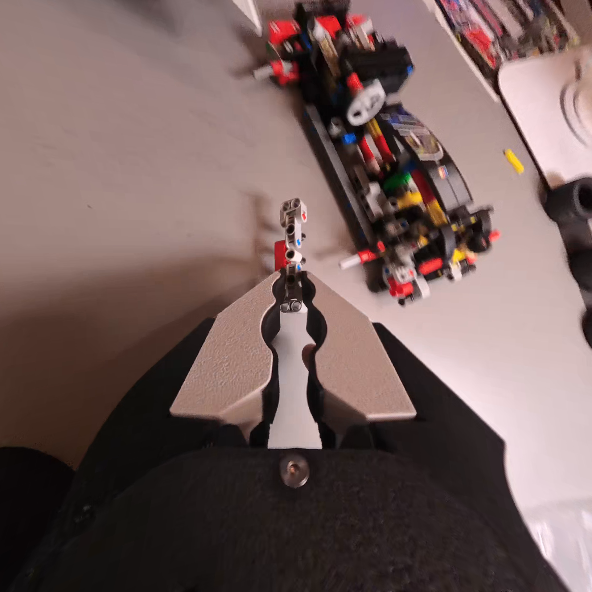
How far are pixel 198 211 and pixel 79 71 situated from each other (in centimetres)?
11.9

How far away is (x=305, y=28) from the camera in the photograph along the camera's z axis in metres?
0.183

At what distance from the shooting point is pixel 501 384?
0.204m

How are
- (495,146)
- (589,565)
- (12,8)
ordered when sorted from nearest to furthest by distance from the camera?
1. (12,8)
2. (589,565)
3. (495,146)

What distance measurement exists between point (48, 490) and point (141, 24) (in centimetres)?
29.5

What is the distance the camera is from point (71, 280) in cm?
14.5

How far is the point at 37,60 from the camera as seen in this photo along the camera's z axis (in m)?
0.159

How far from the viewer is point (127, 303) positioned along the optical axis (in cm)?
14.9

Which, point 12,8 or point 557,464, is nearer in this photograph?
point 12,8

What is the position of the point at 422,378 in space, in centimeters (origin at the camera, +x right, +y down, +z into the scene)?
(3.7, 2.4, 7.3)

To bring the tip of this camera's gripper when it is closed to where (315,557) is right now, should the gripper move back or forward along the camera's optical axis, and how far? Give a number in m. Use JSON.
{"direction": "back", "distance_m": 0.113}

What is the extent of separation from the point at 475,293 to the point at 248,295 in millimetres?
203

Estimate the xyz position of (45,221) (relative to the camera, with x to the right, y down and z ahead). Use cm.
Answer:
(-14.7, -4.4, 14.6)

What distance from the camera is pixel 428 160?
0.490 feet

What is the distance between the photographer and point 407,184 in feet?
0.606

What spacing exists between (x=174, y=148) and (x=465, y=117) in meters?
0.271

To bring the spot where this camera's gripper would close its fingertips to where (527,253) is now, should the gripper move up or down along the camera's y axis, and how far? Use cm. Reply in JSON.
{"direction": "up", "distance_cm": 2.6}

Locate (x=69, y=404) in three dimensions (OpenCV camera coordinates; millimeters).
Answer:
(-123, 59, 135)

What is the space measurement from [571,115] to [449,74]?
0.152m

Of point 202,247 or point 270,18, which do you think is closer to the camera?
point 202,247

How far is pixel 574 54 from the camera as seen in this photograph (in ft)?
0.981

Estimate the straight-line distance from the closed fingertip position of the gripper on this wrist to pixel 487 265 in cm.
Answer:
18.5

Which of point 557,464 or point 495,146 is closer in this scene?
point 557,464

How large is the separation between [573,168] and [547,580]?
387 mm

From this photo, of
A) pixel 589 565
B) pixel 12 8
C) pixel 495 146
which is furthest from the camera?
pixel 495 146

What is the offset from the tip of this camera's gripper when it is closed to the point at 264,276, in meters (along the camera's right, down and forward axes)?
(-0.022, 0.001, 0.020)

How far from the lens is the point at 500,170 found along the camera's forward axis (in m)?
0.244
